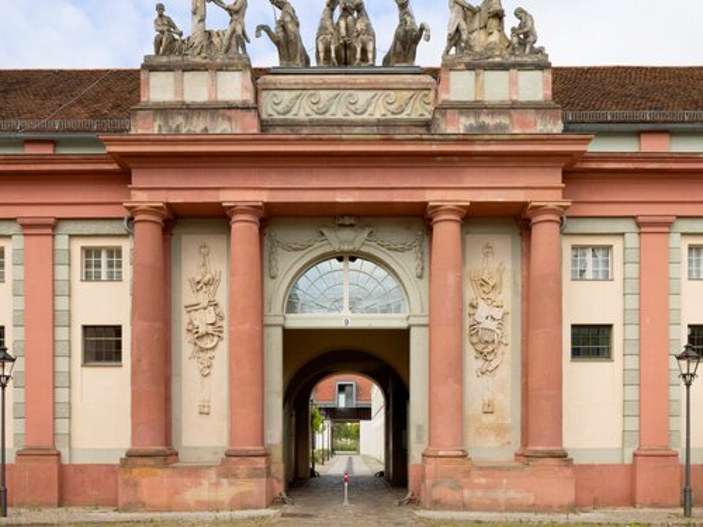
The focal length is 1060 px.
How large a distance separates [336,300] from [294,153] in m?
4.02

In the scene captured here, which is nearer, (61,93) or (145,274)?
(145,274)

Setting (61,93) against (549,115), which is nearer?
(549,115)

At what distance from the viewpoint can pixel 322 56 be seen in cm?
2639

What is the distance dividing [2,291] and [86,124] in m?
4.73

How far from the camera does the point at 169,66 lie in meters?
24.7

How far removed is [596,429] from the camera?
25.5m

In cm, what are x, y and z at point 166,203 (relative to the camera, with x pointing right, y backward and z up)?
(-430, -2461, 141)

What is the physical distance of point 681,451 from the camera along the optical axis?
83.7 ft

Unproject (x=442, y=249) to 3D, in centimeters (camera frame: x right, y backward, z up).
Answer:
(211, -2460, 33)

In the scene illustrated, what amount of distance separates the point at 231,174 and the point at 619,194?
9.40 metres

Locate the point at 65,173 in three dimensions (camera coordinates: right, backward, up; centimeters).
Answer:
(-699, -2582, 220)

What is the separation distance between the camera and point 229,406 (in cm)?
2471

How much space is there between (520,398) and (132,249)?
32.8ft

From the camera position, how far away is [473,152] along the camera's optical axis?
24.3 m

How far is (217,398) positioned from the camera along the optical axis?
25316mm

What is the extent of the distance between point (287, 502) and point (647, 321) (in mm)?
9649

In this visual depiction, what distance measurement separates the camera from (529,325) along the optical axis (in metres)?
24.9

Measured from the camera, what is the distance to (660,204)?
1017 inches

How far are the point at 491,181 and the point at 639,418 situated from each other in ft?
22.1

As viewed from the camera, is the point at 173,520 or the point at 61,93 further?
the point at 61,93
